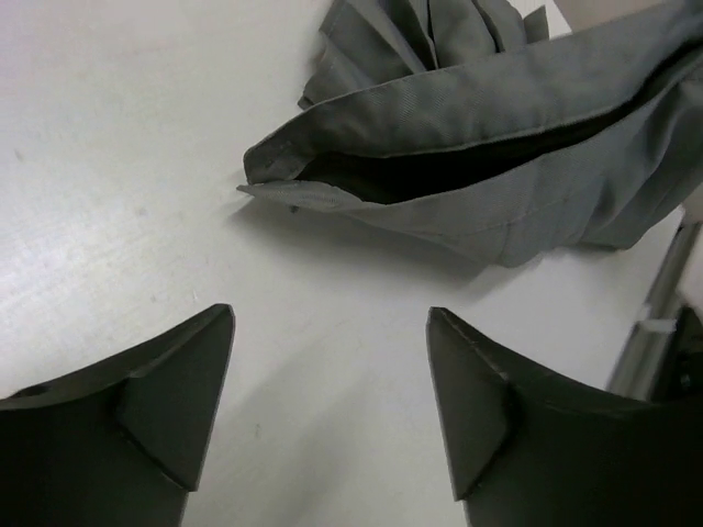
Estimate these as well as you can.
Q: Depth reading at pixel (254, 167)? Report lengths in millimeters. No need to be exact.
A: 227
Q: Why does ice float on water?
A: Ice floats because it is less dense than liquid water.
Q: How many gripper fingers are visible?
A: There are two gripper fingers visible.
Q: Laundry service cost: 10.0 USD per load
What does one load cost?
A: 10.0 USD
Q: Tell me how far into the scene the clothing at (494, 120) sits, measured from the camera. Report lengths in millimeters. No need to be exact.
A: 218
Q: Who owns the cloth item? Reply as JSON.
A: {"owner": null, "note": "can't tell from the photo"}
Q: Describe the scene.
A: A piece of grey fabric, gathered and folded with a dark opening along its edge, lies on a pale, smooth surface. Two dark gripper fingers reach in from the bottom corners. Some blurry objects can be seen beyond the surface at the right.
